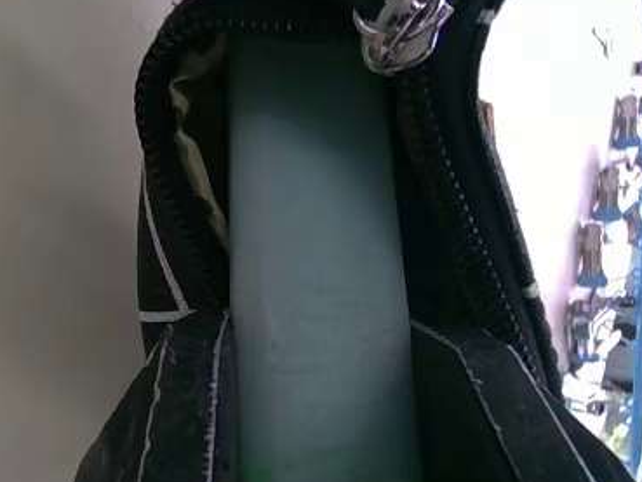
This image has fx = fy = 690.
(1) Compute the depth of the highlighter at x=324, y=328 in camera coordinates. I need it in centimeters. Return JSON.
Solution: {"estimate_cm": 8.6}
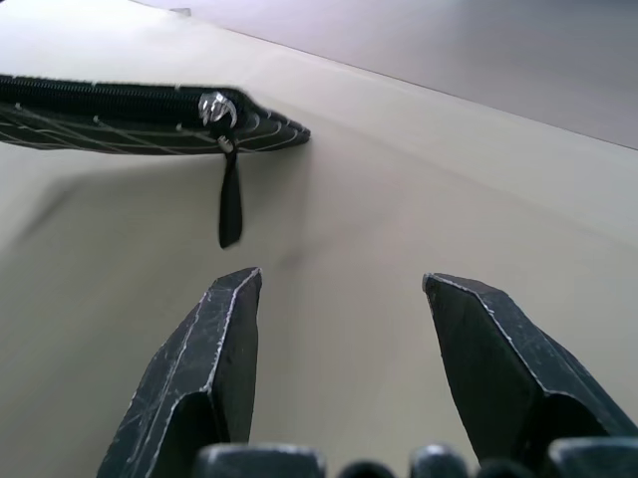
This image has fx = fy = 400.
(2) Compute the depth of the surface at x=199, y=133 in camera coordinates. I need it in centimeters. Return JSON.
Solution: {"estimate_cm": 16.2}
